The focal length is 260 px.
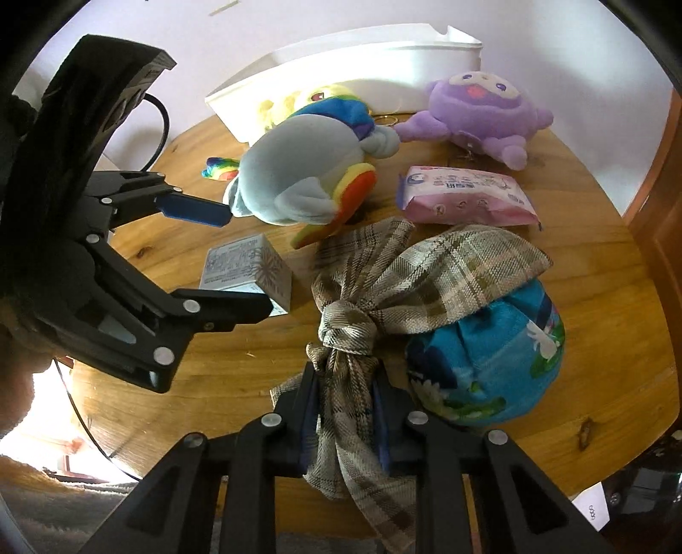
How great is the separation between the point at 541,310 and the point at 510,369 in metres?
0.02

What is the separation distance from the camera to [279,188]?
0.344 ft

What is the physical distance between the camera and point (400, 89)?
168mm

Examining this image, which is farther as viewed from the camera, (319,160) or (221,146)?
(221,146)

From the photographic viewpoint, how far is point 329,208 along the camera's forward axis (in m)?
0.11

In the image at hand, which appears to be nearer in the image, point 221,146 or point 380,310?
point 380,310

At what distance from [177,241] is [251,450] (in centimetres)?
20.3

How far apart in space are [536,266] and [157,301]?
13.7 centimetres

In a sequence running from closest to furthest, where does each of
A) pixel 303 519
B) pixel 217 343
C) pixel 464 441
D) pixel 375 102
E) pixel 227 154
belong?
pixel 464 441 → pixel 303 519 → pixel 217 343 → pixel 375 102 → pixel 227 154

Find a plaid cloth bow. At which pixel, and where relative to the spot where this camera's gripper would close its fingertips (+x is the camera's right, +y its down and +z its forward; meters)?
(426, 272), offset (0.027, -0.044, -0.044)

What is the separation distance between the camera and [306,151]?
10.5 cm

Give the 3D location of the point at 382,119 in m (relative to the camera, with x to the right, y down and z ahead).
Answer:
(0.035, -0.159, 0.198)

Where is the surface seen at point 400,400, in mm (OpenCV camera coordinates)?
(19, 35, 83)

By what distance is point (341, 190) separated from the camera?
0.373 feet

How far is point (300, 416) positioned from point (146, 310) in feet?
0.24

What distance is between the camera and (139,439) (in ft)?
0.40

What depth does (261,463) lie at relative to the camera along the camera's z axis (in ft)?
0.18

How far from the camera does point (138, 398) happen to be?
0.445 feet
